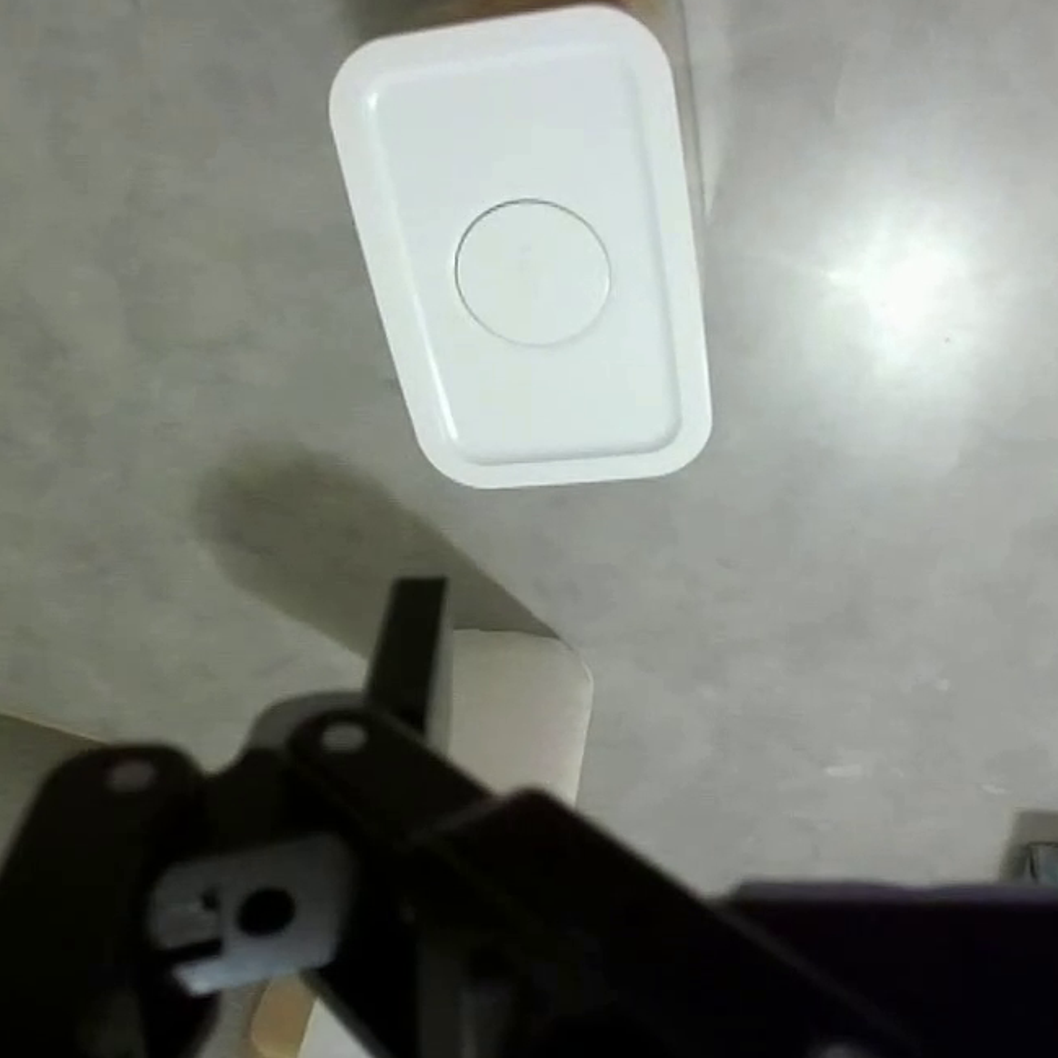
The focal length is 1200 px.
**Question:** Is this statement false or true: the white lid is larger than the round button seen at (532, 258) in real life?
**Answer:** true

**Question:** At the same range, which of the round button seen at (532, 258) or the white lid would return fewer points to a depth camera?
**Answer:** the round button

